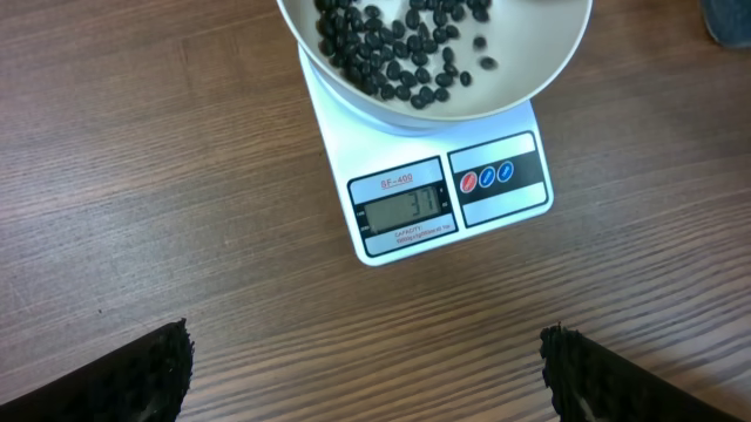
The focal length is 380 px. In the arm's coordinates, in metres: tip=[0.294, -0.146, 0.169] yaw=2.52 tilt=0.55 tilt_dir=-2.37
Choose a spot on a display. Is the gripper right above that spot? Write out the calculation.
Display: at (407, 206)
Spot straight below the gripper: (347, 279)
Offset right in the picture ≈ 0.039 m
Offset up in the picture ≈ 0.052 m
Picture right, in the arm's axes = (cos(yaw), sin(yaw)) = (cos(2.52), sin(2.52)) = (-0.813, 0.582)
Picture up, in the arm's axes = (-sin(yaw), cos(yaw)) = (-0.582, -0.813)
Move = offset right × picture right + offset up × picture up = 0.039 × (-0.813, 0.582) + 0.052 × (-0.582, -0.813) = (-0.062, -0.020) m
Goal = tip + move = (0.294, -0.146) + (-0.062, -0.020) = (0.232, -0.166) m
Length of the move = √((-0.062)² + (-0.020)²) = 0.065 m
Lined up (within 0.02 m)? 0.065 ≥ 0.02, so no
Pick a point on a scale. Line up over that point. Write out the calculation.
Scale: at (439, 185)
Spot straight below the gripper: (347, 279)
Offset right in the picture ≈ 0.062 m
Offset up in the picture ≈ 0.066 m
Picture right, in the arm's axes = (cos(yaw), sin(yaw)) = (cos(2.52), sin(2.52)) = (-0.813, 0.582)
Picture up, in the arm's axes = (-sin(yaw), cos(yaw)) = (-0.582, -0.813)
Move = offset right × picture right + offset up × picture up = 0.062 × (-0.813, 0.582) + 0.066 × (-0.582, -0.813) = (-0.089, -0.018) m
Goal = tip + move = (0.294, -0.146) + (-0.089, -0.018) = (0.205, -0.164) m
Length of the move = √((-0.089)² + (-0.018)²) = 0.091 m
Lined up to begin with (within 0.02 m)? 0.091 ≥ 0.02, so no
